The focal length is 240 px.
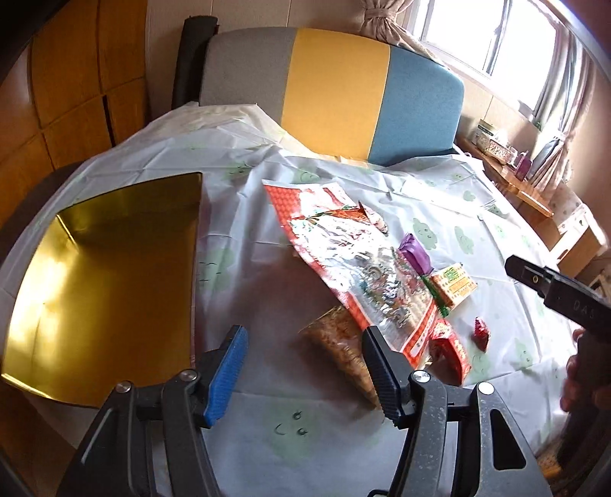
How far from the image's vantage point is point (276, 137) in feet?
2.255

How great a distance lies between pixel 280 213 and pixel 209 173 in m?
0.248

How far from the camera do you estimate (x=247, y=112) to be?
0.643 m

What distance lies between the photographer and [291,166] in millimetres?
368

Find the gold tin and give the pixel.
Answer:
(96, 289)

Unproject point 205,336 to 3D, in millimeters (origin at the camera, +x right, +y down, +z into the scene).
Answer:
(-89, 63, 194)

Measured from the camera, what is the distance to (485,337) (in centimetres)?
22.3

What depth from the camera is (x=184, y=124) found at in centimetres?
53.6

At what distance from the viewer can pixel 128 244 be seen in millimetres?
244

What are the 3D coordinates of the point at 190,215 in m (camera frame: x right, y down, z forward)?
(-0.152, -0.070, 0.285)

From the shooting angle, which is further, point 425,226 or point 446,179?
point 446,179

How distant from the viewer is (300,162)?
400 millimetres

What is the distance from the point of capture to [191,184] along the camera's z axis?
27.3 cm

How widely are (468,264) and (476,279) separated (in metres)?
0.030

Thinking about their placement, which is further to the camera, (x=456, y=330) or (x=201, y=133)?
(x=201, y=133)

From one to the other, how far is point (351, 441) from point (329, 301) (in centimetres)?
13.9

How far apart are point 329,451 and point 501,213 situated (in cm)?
76.4

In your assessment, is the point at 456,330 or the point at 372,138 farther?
the point at 372,138
